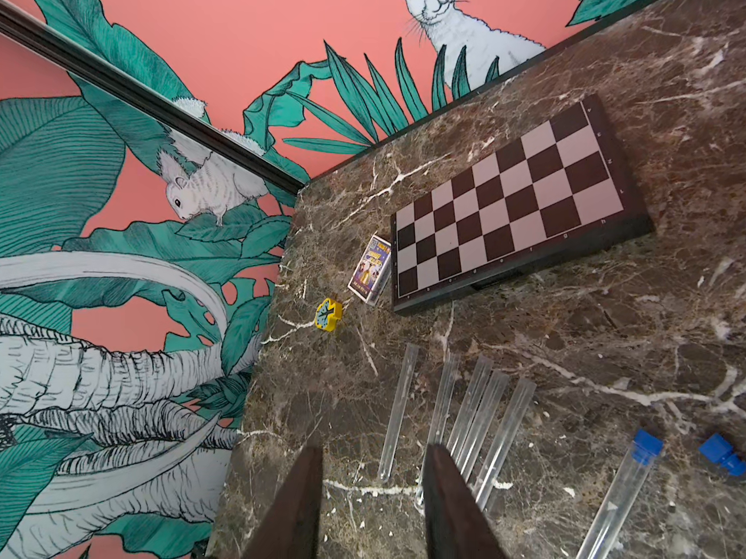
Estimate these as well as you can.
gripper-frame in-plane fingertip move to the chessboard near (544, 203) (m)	right: 0.171, then down: 0.034
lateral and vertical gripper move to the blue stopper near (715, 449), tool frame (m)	right: 0.222, then down: 0.123
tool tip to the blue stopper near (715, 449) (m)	0.270
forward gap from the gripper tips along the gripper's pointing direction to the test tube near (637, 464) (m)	0.108
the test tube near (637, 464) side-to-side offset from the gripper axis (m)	right: 0.195
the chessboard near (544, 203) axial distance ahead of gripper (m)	0.278
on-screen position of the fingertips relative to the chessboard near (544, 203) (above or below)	below
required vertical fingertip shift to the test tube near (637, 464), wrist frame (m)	down: 0.162
